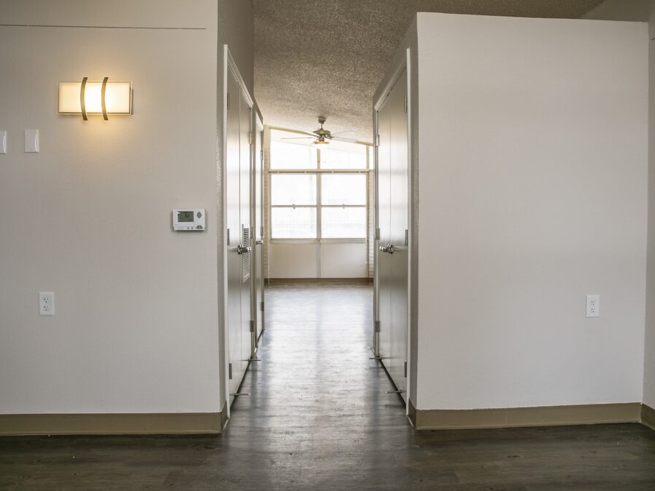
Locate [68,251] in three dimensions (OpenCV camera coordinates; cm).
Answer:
(-135, 3, 261)

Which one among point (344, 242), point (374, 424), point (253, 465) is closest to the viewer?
point (253, 465)

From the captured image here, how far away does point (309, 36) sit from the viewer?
4.63m

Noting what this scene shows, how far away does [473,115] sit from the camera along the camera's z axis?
260 centimetres

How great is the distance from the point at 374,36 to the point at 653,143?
255cm

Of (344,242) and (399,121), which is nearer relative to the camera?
(399,121)

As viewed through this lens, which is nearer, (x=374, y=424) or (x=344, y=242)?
(x=374, y=424)

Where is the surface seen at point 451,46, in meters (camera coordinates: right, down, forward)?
(0.66, -1.05, 2.58)

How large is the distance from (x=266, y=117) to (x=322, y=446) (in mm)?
7189

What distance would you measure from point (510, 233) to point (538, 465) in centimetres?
115

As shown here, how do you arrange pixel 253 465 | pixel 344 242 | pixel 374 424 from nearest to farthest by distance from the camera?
pixel 253 465, pixel 374 424, pixel 344 242

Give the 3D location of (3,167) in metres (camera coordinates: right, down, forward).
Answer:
(-1.68, -0.40, 2.60)

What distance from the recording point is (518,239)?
2641mm

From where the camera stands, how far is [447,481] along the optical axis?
209 cm

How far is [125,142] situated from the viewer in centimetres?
259

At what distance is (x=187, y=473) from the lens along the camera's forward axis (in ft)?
7.23

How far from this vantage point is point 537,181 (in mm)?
2640

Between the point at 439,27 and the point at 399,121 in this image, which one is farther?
the point at 399,121

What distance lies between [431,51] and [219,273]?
64.1 inches

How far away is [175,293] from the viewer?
2.62m

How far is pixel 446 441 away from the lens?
2.49m

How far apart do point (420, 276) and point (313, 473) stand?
1.10 meters

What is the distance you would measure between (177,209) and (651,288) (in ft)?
8.54
